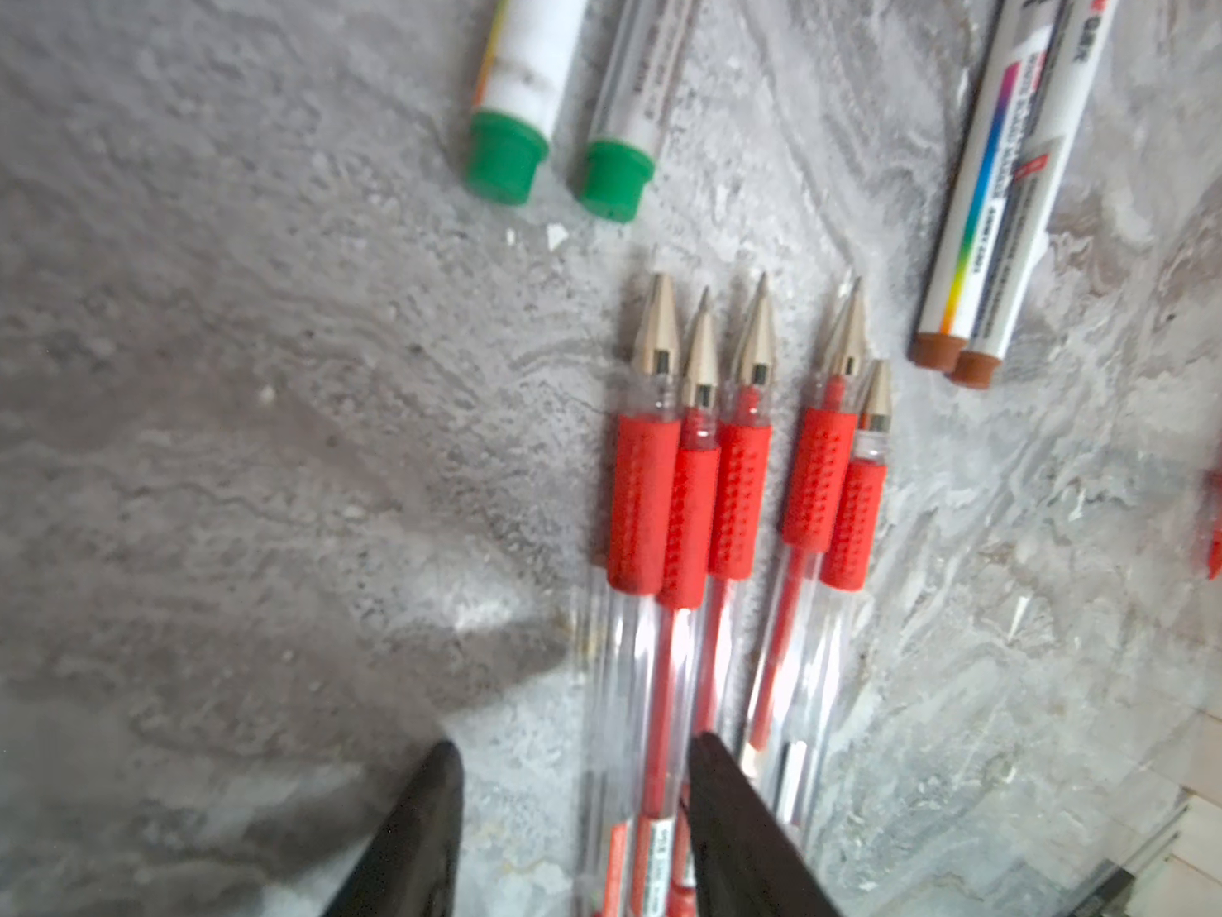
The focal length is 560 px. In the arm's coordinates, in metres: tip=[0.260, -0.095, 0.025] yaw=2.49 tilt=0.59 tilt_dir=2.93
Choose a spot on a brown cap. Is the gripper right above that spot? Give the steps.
Brown cap: pixel (934, 349)
Spot straight below the gripper: (547, 721)
Error right in the picture ≈ 0.100 m
Error up in the picture ≈ 0.061 m
Picture right, in the arm's axes = (cos(yaw), sin(yaw)) = (cos(2.49), sin(2.49)) = (-0.795, 0.606)
Picture up, in the arm's axes = (-sin(yaw), cos(yaw)) = (-0.606, -0.795)
Move = error right × picture right + error up × picture up = 0.100 × (-0.795, 0.606) + 0.061 × (-0.606, -0.795) = (-0.116, 0.012) m
Target = tip + move = (0.260, -0.095) + (-0.116, 0.012) = (0.144, -0.083) m
Length of the move = √((-0.116)² + 0.012²) = 0.117 m
Lined up (within 0.02 m)? 0.117 ≥ 0.02, so no
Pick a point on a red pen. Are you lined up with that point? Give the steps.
Red pen: pixel (747, 398)
Spot straight below the gripper: (547, 721)
Error right in the picture ≈ 0.039 m
Error up in the picture ≈ 0.055 m
Picture right, in the arm's axes = (cos(yaw), sin(yaw)) = (cos(2.49), sin(2.49)) = (-0.795, 0.606)
Picture up, in the arm's axes = (-sin(yaw), cos(yaw)) = (-0.606, -0.795)
Move = error right × picture right + error up × picture up = 0.039 × (-0.795, 0.606) + 0.055 × (-0.606, -0.795) = (-0.064, -0.020) m
Target = tip + move = (0.260, -0.095) + (-0.064, -0.020) = (0.196, -0.115) m
Length of the move = √((-0.064)² + (-0.020)²) = 0.067 m
Lined up (within 0.02 m)? 0.067 ≥ 0.02, so no
